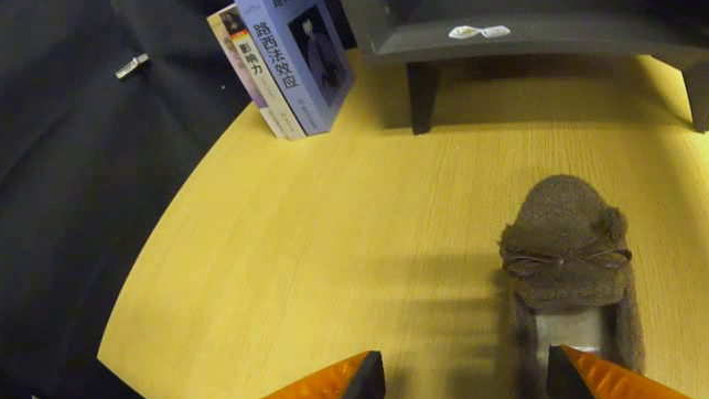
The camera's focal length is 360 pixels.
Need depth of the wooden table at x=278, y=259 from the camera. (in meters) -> Maybe 0.367m.
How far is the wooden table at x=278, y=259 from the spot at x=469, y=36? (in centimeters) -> They're about 31.1cm apart.
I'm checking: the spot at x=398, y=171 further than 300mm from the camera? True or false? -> True
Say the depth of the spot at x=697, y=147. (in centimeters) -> About 23.4cm from the camera.
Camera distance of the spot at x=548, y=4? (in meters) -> It's roughly 0.304m from the lens.
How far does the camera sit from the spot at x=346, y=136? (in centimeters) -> Depth: 48.0cm.
